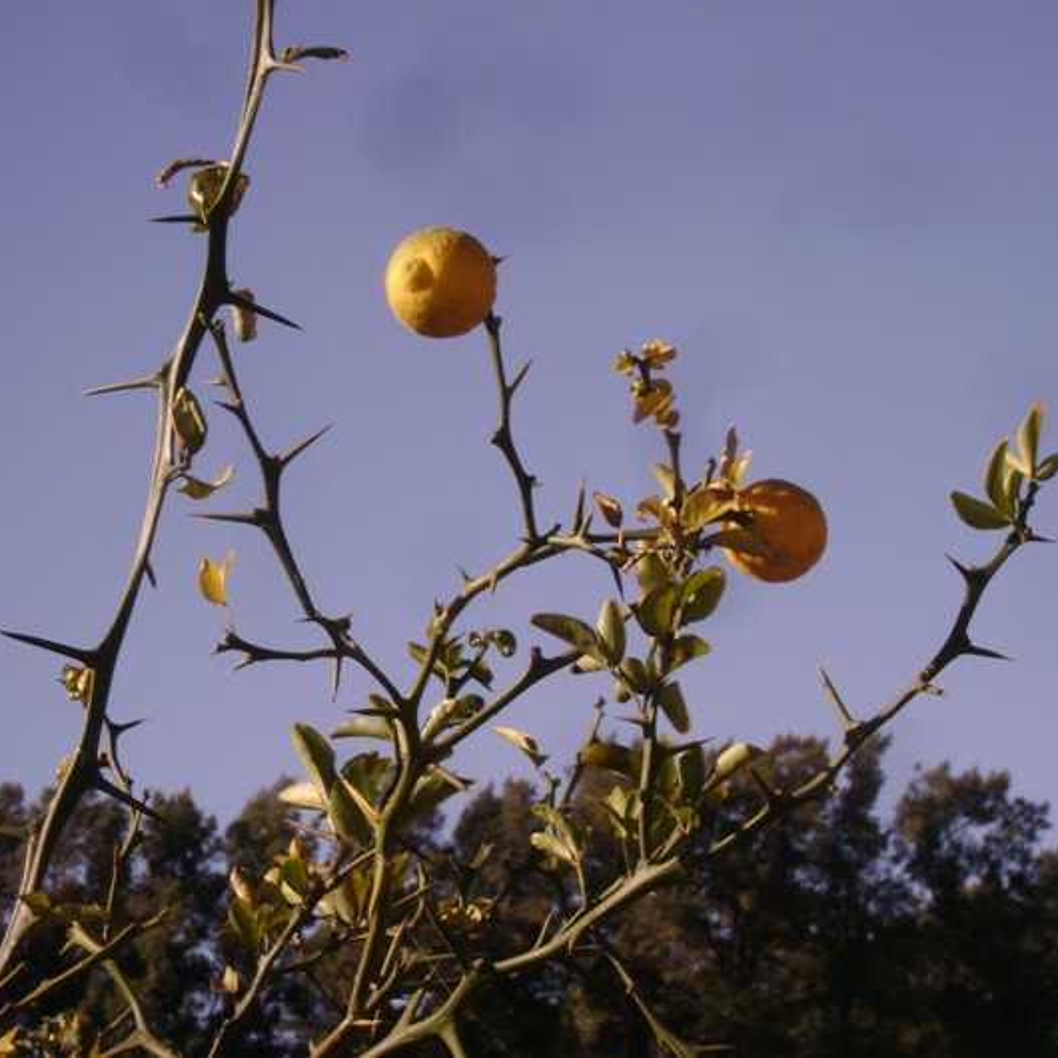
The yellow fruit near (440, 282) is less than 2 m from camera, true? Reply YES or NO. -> YES.
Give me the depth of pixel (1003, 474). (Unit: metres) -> 0.714 m.
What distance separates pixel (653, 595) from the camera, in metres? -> 0.702 m.
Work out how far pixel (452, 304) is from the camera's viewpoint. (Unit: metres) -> 0.732 m.
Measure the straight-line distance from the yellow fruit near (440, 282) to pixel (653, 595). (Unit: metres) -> 0.138 m.
